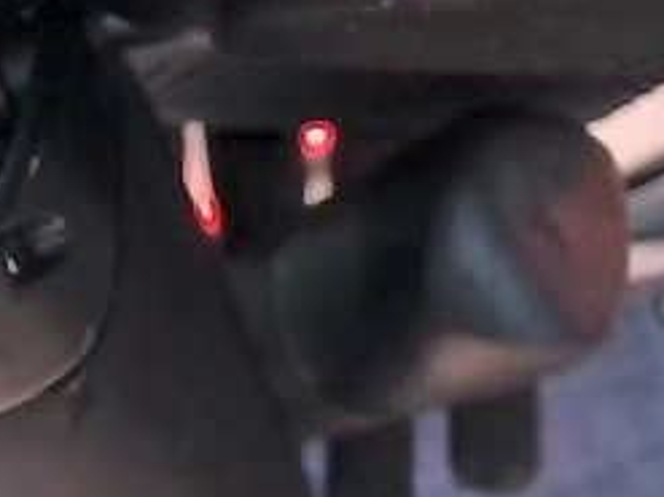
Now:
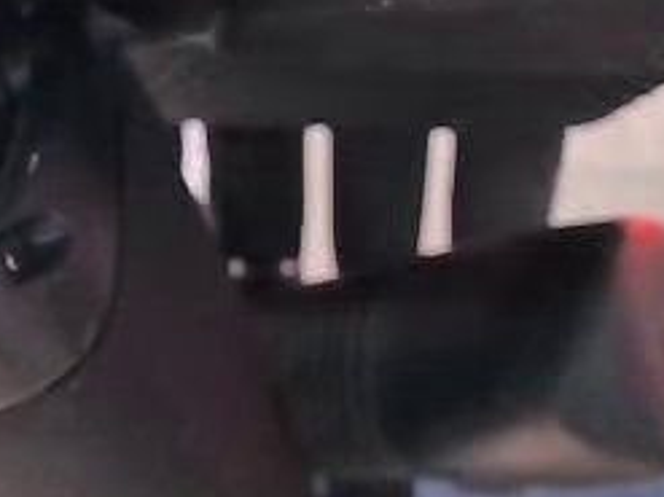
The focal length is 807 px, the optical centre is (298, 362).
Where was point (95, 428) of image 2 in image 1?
on the gripper
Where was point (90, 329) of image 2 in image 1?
on the gripper
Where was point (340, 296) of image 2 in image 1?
moved
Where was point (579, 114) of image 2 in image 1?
on the gripper
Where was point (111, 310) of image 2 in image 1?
on the gripper
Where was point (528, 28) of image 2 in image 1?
on the gripper
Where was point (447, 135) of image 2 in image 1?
hidden
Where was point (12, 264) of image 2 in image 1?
on the gripper
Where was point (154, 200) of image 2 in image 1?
on the gripper
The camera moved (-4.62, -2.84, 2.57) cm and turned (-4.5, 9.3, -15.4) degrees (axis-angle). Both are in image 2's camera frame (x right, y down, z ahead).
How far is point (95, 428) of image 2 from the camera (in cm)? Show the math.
Same point in image 1: it moves with the camera, so can't triangulate
Estimated depth ≈ 6.2 cm
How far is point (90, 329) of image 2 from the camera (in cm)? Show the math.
Same point in image 1: it moves with the camera, so can't triangulate
Estimated depth ≈ 5.8 cm
